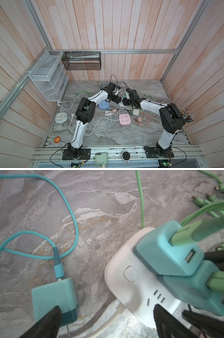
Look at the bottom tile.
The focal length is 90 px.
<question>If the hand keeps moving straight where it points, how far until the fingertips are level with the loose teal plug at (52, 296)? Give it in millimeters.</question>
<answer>12</answer>
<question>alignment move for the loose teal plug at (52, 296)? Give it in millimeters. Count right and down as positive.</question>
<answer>[-58, -6]</answer>
